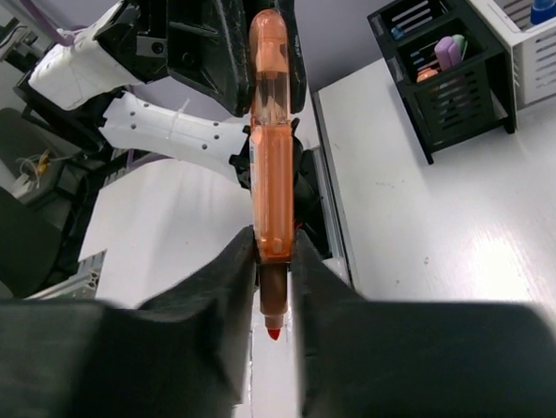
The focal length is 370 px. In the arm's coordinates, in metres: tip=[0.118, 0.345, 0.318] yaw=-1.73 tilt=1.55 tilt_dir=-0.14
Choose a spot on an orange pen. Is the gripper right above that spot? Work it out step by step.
Orange pen: at (272, 176)
Where the gripper would land: (434, 380)
Error right in the picture ≈ 0.017 m, after correcting for the viewing angle (in raw pixels, the point is left of the landing spot)
Error up in the picture ≈ 0.003 m
Picture right, in the arm's axes = (cos(yaw), sin(yaw)) = (cos(-1.73), sin(-1.73)) = (-0.159, -0.987)
Picture up, in the arm's axes = (-sin(yaw), cos(yaw)) = (0.987, -0.159)
Move = error right · picture right + error up · picture up = 0.017 · (-0.159, -0.987) + 0.003 · (0.987, -0.159) = (0.000, -0.017) m
Target = tip + move = (0.118, 0.345) + (0.000, -0.017) = (0.118, 0.328) m
Length of the move = √(0.000² + (-0.017)²) = 0.017 m
Lined up (within 0.02 m)? 0.017 < 0.02, so yes
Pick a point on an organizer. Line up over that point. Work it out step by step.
Organizer: at (468, 100)
Where the gripper would land: (434, 380)
Error right in the picture ≈ 0.116 m
Error up in the picture ≈ 0.267 m
Picture right, in the arm's axes = (cos(yaw), sin(yaw)) = (cos(-1.73), sin(-1.73)) = (-0.159, -0.987)
Picture up, in the arm's axes = (-sin(yaw), cos(yaw)) = (0.987, -0.159)
Move = error right · picture right + error up · picture up = 0.116 · (-0.159, -0.987) + 0.267 · (0.987, -0.159) = (0.245, -0.157) m
Target = tip + move = (0.118, 0.345) + (0.245, -0.157) = (0.363, 0.188) m
Length of the move = √(0.245² + (-0.157)²) = 0.291 m
Lined up before moving (within 0.02 m)? 0.291 ≥ 0.02, so no
